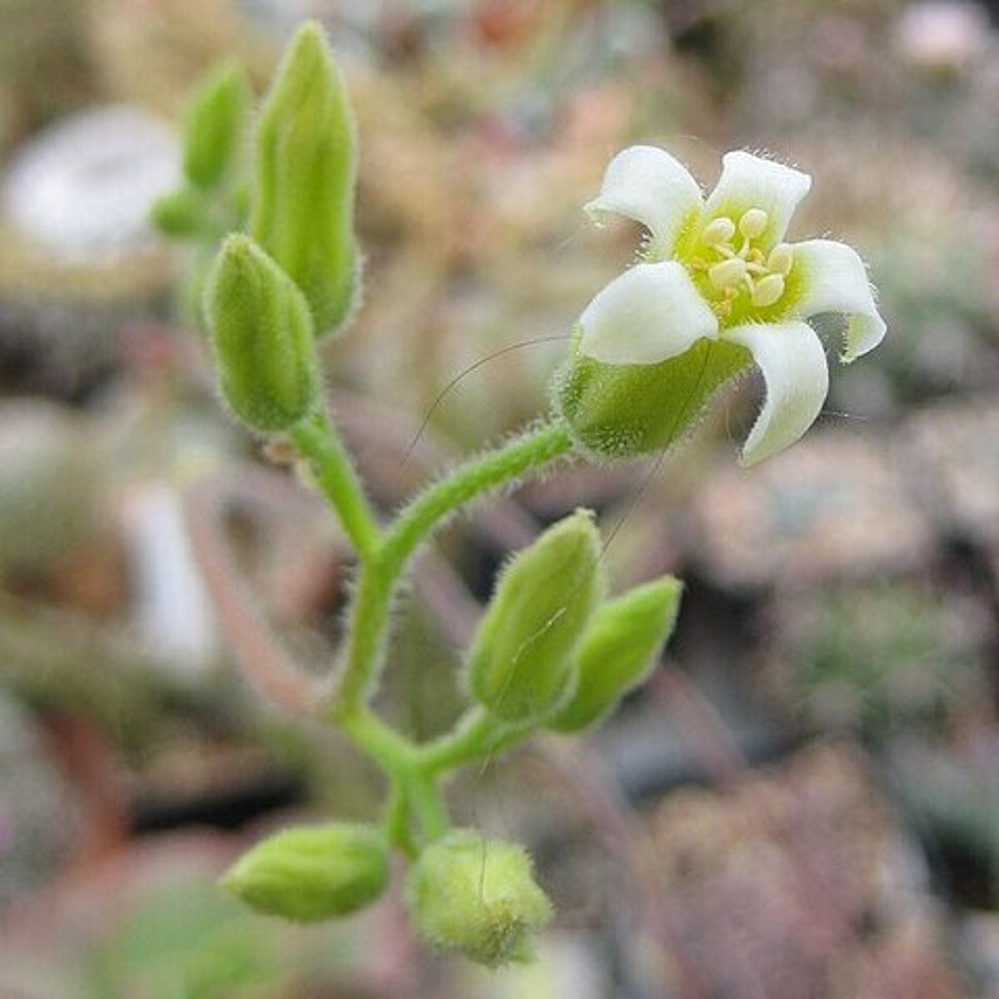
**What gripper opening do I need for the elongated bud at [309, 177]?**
roughly 0.4 cm

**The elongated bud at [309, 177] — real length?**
roughly 1.1 cm

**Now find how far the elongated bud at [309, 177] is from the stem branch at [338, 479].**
roughly 1.2 cm

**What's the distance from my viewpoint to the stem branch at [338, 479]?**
roughly 9.0 cm

